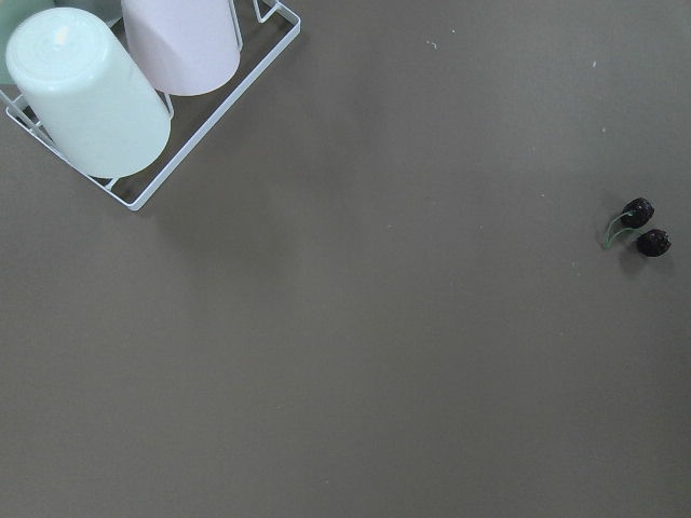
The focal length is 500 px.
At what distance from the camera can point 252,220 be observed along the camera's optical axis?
16.76 inches

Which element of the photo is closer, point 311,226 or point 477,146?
point 311,226

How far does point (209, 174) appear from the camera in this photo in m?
0.429

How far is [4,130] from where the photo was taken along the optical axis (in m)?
0.414

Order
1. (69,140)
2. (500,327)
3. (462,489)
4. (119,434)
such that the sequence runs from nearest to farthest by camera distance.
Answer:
1. (69,140)
2. (119,434)
3. (462,489)
4. (500,327)

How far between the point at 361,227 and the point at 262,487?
0.224 meters

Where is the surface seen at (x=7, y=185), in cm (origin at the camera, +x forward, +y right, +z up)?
(40.6, -27.5, 6.2)

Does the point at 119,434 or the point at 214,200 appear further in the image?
the point at 214,200

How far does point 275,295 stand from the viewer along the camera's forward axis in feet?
1.366

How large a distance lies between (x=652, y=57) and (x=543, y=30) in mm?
119

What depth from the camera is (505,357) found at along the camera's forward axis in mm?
431

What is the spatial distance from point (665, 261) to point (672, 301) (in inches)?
1.48

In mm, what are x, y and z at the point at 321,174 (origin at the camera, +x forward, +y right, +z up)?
(441, -22, 77)

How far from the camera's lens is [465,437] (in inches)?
16.27

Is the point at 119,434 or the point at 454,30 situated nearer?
the point at 119,434

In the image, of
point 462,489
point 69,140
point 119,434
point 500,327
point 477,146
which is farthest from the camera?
point 477,146

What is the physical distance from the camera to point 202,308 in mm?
407

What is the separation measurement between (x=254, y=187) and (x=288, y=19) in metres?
0.165

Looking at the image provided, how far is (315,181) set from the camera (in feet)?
1.441

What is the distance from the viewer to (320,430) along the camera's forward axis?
40.0 centimetres

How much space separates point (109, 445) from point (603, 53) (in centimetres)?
57.2

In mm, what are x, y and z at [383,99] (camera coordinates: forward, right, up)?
(463, 35, 149)

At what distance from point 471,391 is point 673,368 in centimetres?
19.0
